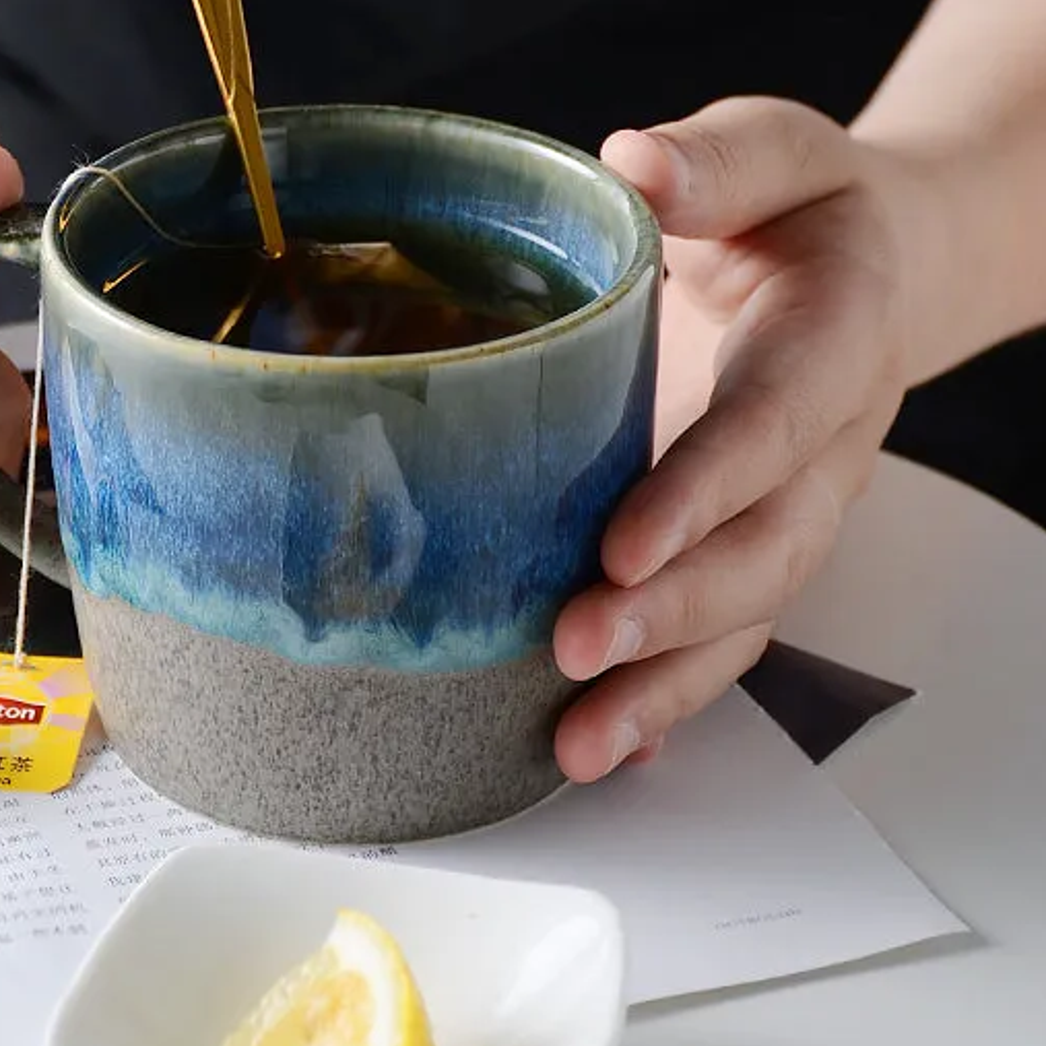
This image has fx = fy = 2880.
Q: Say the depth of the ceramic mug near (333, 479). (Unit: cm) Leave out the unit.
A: 41.3
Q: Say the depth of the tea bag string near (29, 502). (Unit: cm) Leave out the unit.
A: 48.3
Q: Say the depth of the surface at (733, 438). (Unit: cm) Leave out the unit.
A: 46.6
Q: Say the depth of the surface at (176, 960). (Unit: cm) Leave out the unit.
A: 41.2
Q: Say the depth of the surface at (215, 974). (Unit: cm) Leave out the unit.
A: 41.3
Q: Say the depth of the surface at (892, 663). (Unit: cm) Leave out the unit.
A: 50.0
